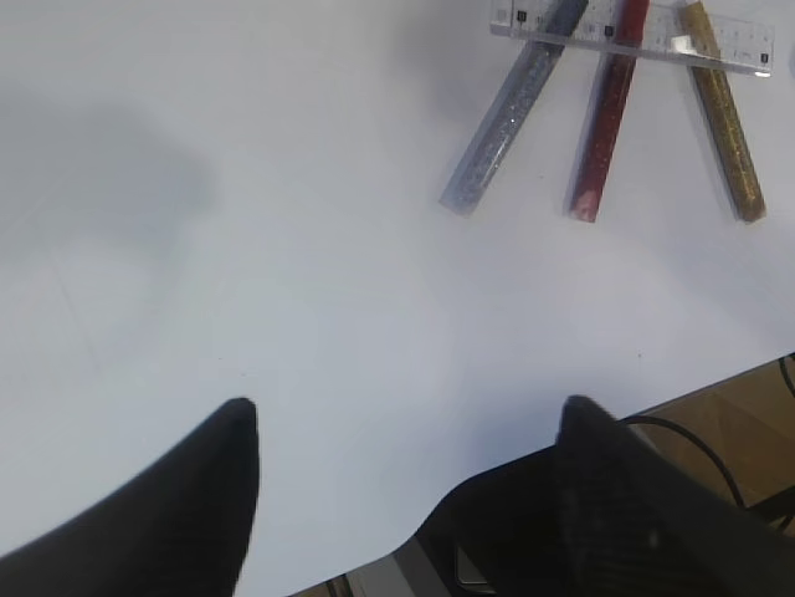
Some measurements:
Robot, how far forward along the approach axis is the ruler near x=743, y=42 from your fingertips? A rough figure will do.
Around 27 centimeters
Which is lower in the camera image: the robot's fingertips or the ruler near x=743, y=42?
The robot's fingertips
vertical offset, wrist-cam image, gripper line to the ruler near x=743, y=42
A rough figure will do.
Up 7 centimeters
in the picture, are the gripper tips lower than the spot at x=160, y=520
No
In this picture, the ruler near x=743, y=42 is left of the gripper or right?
Right
